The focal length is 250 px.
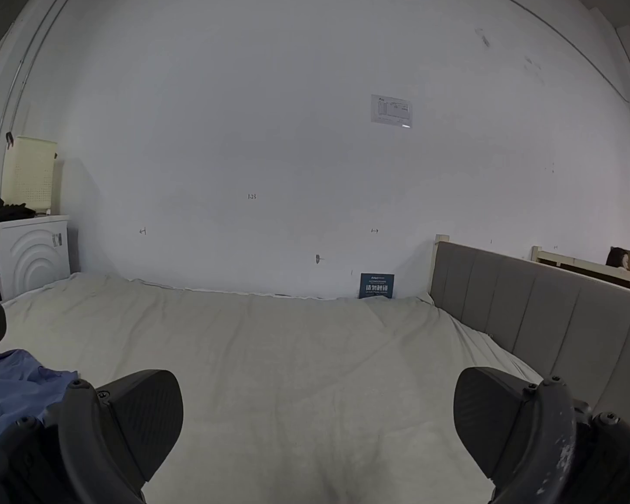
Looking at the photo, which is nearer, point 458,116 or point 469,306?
point 469,306

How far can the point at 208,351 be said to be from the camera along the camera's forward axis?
59.7cm

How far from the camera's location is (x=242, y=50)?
40.40 inches

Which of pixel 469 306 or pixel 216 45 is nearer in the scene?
pixel 469 306

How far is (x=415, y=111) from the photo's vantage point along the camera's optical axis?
110.4cm

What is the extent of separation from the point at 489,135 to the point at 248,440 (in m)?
1.730

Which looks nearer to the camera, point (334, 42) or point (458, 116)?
point (334, 42)

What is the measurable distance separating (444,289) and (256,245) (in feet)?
2.956

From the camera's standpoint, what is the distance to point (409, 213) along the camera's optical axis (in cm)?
118.4

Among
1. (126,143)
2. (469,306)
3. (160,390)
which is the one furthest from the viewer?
(126,143)

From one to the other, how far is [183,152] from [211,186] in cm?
25.6

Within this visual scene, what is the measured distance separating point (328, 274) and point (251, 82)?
1.082 m

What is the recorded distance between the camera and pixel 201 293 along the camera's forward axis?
104.8cm

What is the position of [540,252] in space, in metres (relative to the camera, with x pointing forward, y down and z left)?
(1.166, 0.002, -1.470)

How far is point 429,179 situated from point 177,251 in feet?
4.522

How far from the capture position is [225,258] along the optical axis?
1.191 m

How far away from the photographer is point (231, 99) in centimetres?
107.6

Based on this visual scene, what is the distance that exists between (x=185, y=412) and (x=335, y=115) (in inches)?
50.42

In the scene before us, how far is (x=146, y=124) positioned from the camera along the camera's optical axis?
1075 millimetres

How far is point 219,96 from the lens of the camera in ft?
3.513

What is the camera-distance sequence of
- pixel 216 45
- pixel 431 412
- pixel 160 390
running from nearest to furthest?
pixel 160 390, pixel 431 412, pixel 216 45

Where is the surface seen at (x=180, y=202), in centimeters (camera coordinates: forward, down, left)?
(114.9, -25.8, 69.9)

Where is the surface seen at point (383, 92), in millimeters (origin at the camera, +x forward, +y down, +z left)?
(1086, -835, -354)
